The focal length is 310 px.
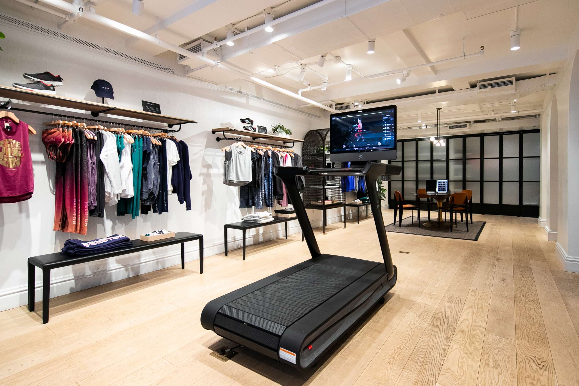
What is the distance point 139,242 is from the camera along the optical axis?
3.66 m

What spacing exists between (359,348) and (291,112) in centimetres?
579

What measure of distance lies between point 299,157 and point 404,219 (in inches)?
171

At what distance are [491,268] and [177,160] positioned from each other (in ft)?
14.7

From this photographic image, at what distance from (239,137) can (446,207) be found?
196 inches

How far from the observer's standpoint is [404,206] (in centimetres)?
764

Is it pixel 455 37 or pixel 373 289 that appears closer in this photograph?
pixel 373 289

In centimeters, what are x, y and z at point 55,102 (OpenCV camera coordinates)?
(-236, -91, 323)

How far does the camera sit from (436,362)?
6.65 ft

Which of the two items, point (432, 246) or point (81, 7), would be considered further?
point (432, 246)

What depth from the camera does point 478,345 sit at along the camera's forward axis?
7.31 feet

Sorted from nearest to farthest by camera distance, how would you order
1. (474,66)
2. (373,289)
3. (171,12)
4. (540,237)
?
(373,289), (171,12), (474,66), (540,237)

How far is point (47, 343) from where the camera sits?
2401mm

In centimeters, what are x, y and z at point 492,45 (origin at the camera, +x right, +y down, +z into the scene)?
(303, -220, 461)

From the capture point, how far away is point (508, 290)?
3306 millimetres

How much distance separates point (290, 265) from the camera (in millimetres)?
4359

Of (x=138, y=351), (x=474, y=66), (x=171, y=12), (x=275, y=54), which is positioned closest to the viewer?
(x=138, y=351)

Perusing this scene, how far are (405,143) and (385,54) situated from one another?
7.70m

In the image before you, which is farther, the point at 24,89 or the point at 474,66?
the point at 474,66

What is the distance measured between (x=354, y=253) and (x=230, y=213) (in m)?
2.23

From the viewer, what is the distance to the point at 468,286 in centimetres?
345

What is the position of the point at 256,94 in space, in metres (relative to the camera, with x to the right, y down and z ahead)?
(-0.64, -1.91, 6.11)

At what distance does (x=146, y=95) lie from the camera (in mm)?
4267
